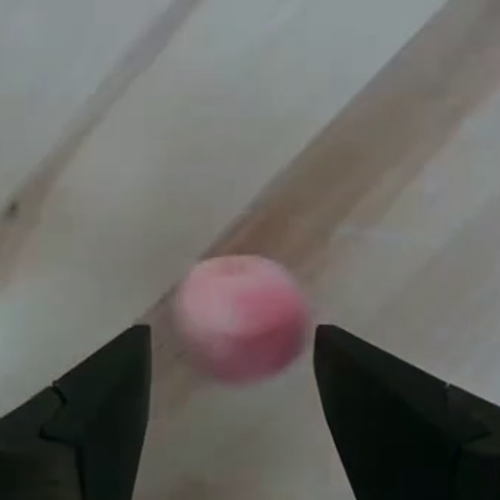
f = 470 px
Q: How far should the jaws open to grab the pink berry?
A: 3.8 cm
